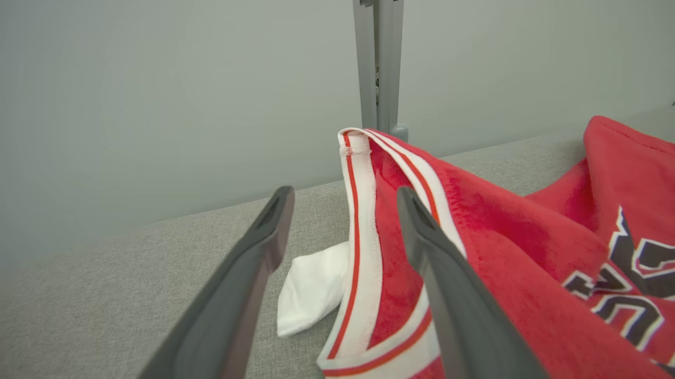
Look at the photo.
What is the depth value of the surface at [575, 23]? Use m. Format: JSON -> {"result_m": 0.461}
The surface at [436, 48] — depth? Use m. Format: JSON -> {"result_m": 0.444}
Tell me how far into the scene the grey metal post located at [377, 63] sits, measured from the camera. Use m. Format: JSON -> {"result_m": 0.448}
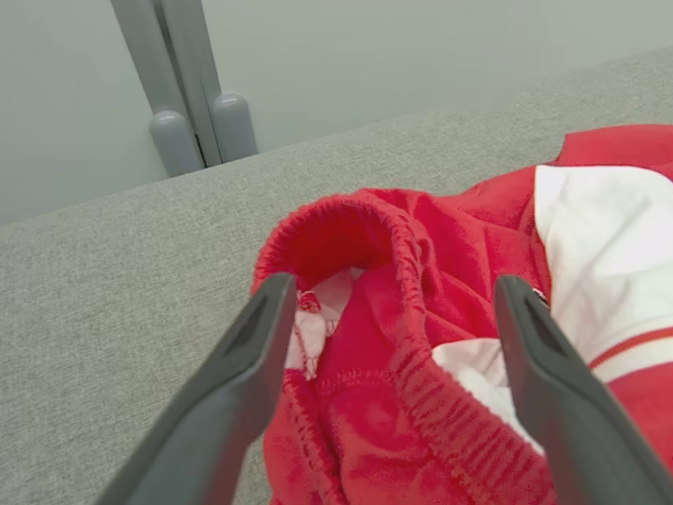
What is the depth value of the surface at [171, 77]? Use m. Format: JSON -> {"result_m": 0.532}
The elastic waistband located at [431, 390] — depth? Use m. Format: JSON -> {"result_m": 0.111}
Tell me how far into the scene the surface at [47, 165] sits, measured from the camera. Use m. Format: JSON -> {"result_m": 0.539}
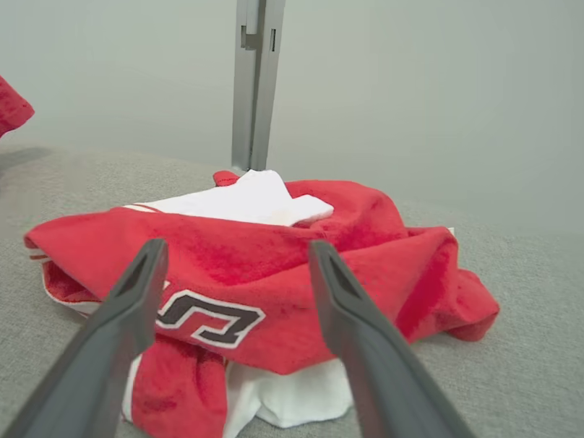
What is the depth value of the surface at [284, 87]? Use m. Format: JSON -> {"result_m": 0.664}
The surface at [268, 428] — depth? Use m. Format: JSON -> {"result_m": 0.180}
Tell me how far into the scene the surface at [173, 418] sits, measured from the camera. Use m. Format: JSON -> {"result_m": 0.148}
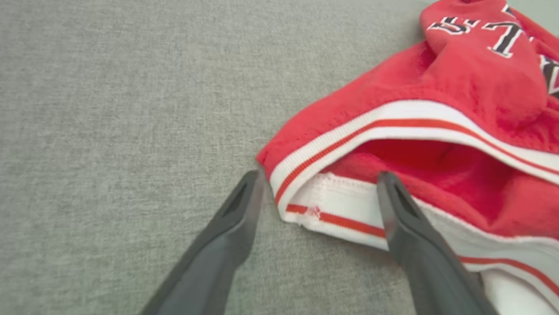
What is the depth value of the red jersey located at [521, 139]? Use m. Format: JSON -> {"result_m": 0.104}
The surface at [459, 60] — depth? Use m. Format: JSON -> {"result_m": 0.119}
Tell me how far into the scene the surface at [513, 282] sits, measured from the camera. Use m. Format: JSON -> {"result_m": 0.107}
